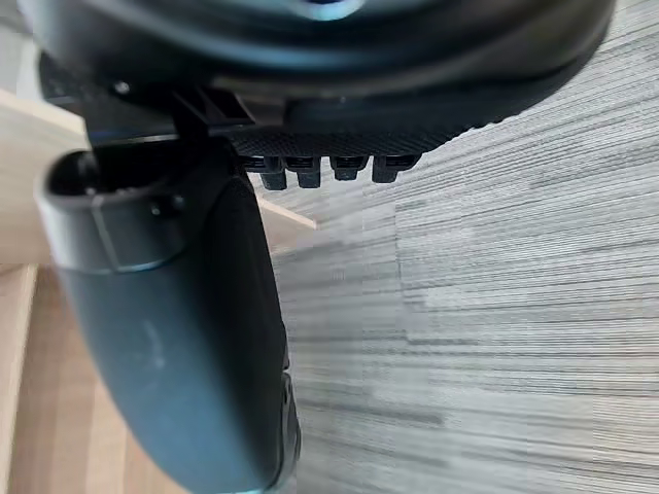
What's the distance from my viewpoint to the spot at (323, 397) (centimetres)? 69.1 centimeters
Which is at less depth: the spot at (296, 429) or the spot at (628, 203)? the spot at (296, 429)
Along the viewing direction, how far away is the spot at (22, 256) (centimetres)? 59.8 centimeters
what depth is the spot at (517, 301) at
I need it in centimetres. 51.1 centimeters
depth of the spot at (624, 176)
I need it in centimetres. 45.6 centimeters
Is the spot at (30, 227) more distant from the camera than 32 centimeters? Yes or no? yes
